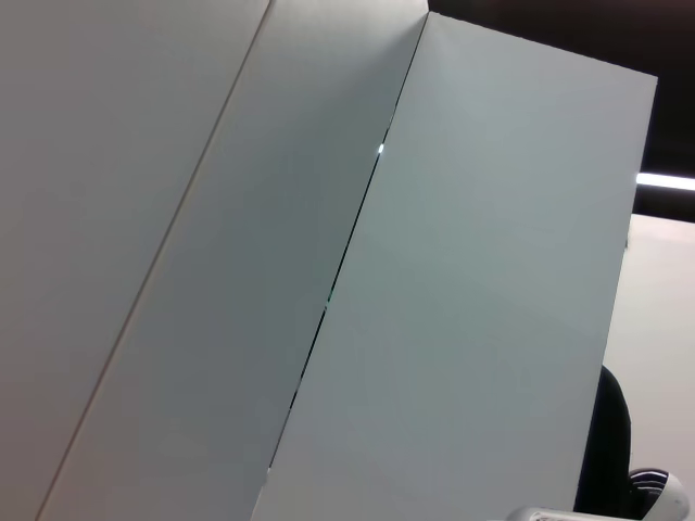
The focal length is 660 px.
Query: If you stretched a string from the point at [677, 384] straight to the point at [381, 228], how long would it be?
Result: approx 239.3 cm
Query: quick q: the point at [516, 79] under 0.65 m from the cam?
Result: No
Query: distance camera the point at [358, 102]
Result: It's roughly 92.0 cm from the lens.
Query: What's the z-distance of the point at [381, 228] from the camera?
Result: 99.2 cm.
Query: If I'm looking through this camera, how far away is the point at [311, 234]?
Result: 85.6 cm or so.
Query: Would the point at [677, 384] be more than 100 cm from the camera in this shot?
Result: Yes
